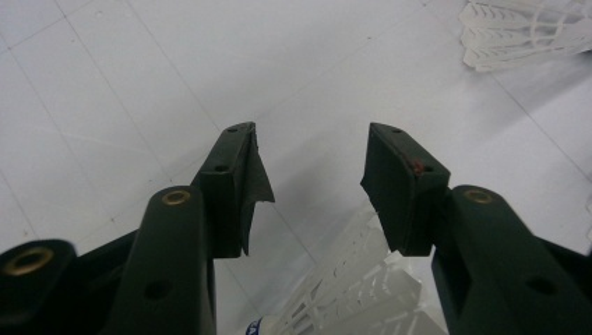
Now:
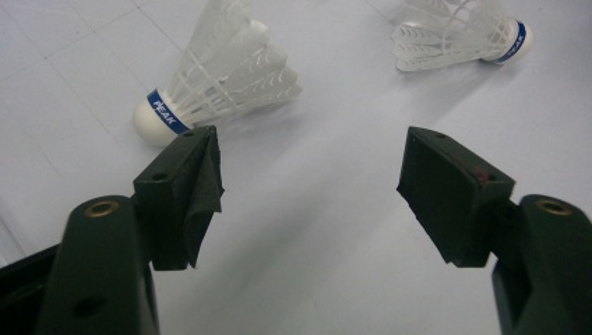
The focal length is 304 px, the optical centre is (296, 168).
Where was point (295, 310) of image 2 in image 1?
out of view
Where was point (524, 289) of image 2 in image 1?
on the gripper
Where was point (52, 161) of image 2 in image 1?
out of view
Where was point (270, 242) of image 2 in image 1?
out of view
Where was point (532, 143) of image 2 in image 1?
out of view
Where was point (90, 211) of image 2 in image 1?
on the gripper
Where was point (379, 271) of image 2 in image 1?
out of view
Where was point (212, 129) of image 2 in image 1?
on the gripper
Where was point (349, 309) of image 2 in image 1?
out of view
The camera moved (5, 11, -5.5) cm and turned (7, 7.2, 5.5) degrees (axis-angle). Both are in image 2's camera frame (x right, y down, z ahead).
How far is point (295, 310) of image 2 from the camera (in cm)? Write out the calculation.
Same point in image 1: out of view, so can't triangulate
Depth ≈ 14.3 cm
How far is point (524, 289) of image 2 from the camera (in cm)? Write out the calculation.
Same point in image 1: it moves with the camera, so can't triangulate
Depth ≈ 6.4 cm
